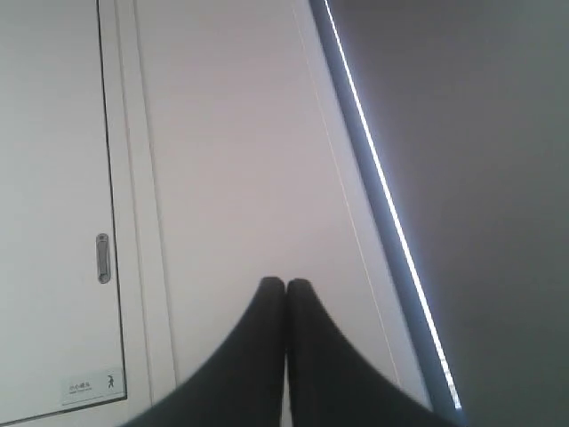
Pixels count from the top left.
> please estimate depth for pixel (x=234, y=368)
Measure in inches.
2.9
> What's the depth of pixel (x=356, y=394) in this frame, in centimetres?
6.6
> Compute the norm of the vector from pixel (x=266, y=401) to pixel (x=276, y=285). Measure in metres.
0.046
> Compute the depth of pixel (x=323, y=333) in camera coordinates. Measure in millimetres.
87
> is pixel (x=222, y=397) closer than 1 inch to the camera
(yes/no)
no
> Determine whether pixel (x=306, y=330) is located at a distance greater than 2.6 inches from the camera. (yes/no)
yes
